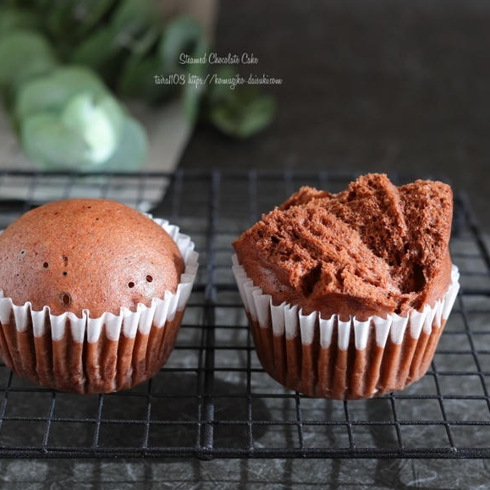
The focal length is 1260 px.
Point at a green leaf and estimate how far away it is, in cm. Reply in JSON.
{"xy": [74, 133], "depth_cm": 51.2}
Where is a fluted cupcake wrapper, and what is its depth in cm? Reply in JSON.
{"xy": [86, 335], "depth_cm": 38.0}
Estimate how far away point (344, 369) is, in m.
0.38
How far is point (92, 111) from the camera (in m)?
0.52
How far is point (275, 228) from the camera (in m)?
0.38
